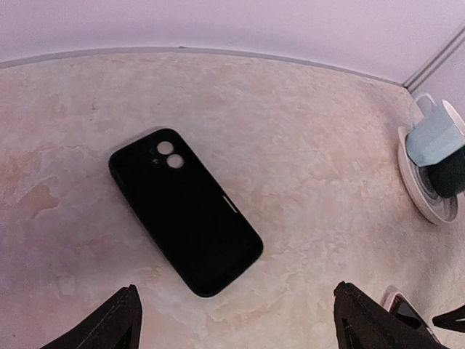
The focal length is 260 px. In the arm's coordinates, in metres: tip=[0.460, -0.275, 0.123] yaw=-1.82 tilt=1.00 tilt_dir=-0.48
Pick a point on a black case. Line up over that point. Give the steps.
Black case: at (185, 211)
Where the gripper would land: (190, 303)
Offset right in the image: about -0.007 m
Offset up in the image: about 0.078 m
Image right, in the arm's axes = (cos(yaw), sin(yaw)) = (cos(-1.82), sin(-1.82)) = (-0.247, -0.969)
Image up, in the arm's axes = (-sin(yaw), cos(yaw)) = (0.969, -0.247)
Move = offset right * image right + offset up * image up = -0.007 * (-0.247, -0.969) + 0.078 * (0.969, -0.247) = (0.077, -0.012) m
New position = tip + move = (0.460, -0.275) + (0.077, -0.012) = (0.537, -0.287) m
Length of the move = sqrt(0.077^2 + (-0.012)^2) = 0.078 m
Already lined up (within 0.02 m)? 0.078 >= 0.02, so no
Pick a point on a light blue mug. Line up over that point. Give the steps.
Light blue mug: at (434, 142)
Where the gripper would land: (190, 303)
Offset right in the image: about 0.353 m
Offset up in the image: about 0.194 m
Image right, in the arm's axes = (cos(yaw), sin(yaw)) = (cos(-1.82), sin(-1.82)) = (-0.247, -0.969)
Image up, in the arm's axes = (-sin(yaw), cos(yaw)) = (0.969, -0.247)
Move = offset right * image right + offset up * image up = 0.353 * (-0.247, -0.969) + 0.194 * (0.969, -0.247) = (0.101, -0.390) m
New position = tip + move = (0.460, -0.275) + (0.101, -0.390) = (0.561, -0.665) m
Length of the move = sqrt(0.101^2 + (-0.390)^2) = 0.403 m
Already lined up (within 0.02 m)? 0.403 >= 0.02, so no
